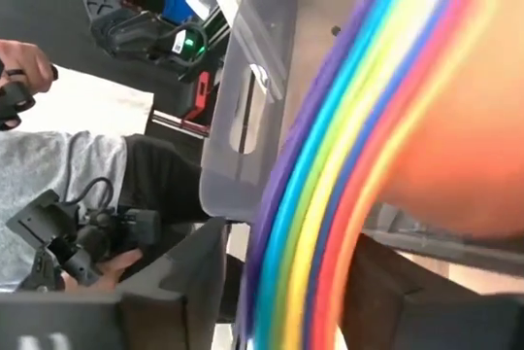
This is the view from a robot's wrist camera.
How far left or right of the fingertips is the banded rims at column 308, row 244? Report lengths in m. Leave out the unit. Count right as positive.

0.005

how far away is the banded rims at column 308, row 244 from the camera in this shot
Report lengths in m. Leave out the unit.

0.073

